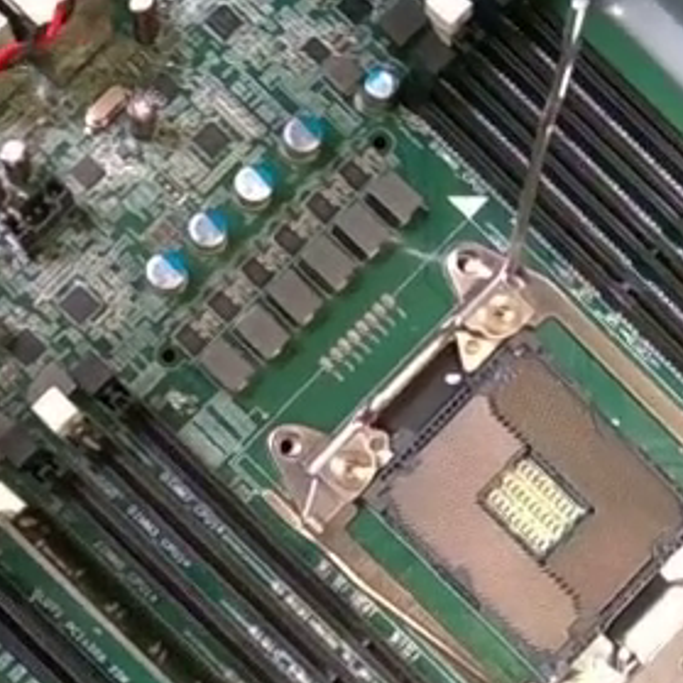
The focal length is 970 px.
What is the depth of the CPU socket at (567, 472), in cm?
21.6
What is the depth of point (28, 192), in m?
0.210
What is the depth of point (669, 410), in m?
0.213
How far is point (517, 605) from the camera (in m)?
0.209
